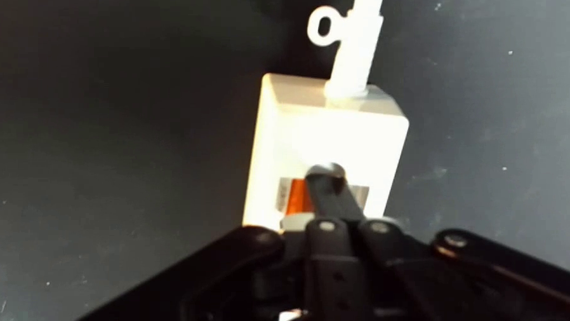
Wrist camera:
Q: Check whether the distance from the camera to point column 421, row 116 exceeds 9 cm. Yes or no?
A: yes
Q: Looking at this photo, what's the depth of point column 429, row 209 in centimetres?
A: around 22.7 cm
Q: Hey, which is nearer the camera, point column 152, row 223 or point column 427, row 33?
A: point column 427, row 33
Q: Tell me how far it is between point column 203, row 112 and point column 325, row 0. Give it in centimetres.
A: around 6.7 cm
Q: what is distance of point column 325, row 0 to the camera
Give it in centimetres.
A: around 18.0 cm
